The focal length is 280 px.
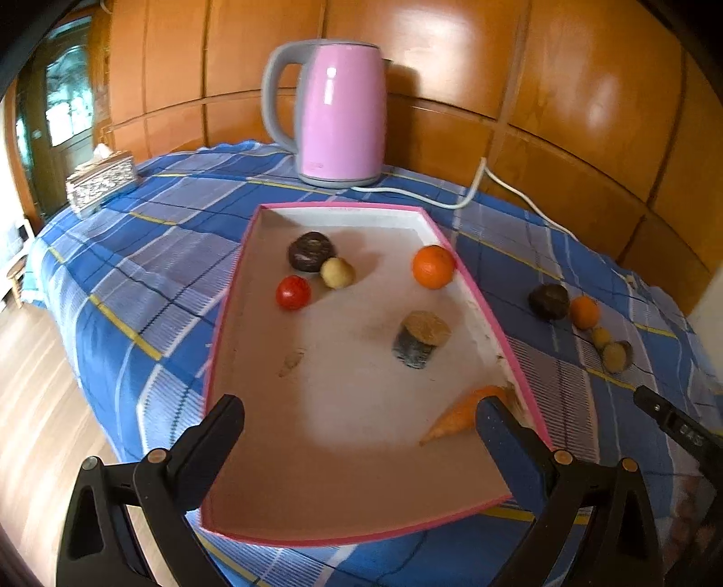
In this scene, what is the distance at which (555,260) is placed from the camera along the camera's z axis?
1.151ft

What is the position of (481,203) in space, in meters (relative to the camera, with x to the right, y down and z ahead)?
(0.220, -0.201, 0.439)

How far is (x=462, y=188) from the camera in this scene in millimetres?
468

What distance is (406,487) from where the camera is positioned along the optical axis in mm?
131

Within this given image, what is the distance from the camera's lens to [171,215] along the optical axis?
329 mm

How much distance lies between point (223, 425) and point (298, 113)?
41.9 cm

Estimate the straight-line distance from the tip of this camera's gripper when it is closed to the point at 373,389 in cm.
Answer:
4.5

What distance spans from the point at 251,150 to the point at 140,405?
0.629 m

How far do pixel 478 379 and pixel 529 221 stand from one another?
0.393m

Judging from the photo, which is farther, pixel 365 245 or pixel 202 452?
pixel 365 245

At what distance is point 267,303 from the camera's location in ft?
0.706

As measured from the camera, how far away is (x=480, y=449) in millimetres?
148

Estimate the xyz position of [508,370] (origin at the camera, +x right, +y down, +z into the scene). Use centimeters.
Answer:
(10.1, 3.8, 16.7)

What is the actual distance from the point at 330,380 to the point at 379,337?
0.167 feet

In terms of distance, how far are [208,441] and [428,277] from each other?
0.203 metres

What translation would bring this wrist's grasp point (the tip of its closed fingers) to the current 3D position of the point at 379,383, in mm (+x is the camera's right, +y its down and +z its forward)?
(14, 10, 46)

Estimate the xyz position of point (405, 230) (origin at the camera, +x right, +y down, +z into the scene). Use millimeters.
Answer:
(55, -99, 315)

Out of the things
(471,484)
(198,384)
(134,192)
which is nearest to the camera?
(471,484)

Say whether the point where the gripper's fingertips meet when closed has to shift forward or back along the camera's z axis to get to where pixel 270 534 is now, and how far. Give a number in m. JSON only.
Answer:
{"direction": "back", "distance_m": 0.029}

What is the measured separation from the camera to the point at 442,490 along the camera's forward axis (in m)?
0.130

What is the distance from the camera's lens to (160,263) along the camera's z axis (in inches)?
9.64

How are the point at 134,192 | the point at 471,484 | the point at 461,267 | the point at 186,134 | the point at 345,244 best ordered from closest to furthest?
the point at 471,484 < the point at 461,267 < the point at 345,244 < the point at 134,192 < the point at 186,134

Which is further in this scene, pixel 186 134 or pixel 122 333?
pixel 186 134

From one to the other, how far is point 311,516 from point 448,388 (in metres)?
0.119

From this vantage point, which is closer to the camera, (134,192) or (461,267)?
(461,267)

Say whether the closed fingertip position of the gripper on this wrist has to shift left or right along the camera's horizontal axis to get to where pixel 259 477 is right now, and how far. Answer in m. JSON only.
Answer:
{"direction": "left", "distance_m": 0.054}

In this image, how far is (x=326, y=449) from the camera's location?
0.468ft
